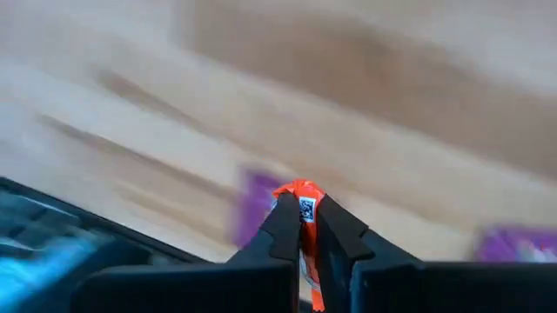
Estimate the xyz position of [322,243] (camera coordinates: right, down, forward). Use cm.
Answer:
(1.1, 2.5, 8.3)

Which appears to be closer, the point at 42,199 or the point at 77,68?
the point at 77,68

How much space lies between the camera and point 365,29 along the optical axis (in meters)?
0.142

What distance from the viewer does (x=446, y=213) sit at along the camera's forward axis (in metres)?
0.185

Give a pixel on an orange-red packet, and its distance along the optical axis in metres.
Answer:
(303, 207), 0.093 metres

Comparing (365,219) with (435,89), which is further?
(365,219)

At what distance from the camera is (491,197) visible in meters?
0.173

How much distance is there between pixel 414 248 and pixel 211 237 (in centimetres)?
16.5

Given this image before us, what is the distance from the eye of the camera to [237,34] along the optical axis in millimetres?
157

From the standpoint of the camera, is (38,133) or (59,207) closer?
(38,133)

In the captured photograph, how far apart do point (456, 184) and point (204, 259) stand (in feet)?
0.710

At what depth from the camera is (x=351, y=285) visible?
0.200ft

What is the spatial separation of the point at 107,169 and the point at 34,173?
86mm

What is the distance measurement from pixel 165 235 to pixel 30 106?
148 millimetres

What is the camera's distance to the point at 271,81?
0.544 feet

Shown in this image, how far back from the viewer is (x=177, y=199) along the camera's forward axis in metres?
0.234

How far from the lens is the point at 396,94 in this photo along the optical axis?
154 millimetres

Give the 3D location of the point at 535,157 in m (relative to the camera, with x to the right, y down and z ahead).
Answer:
(0.138, 0.000, 0.155)
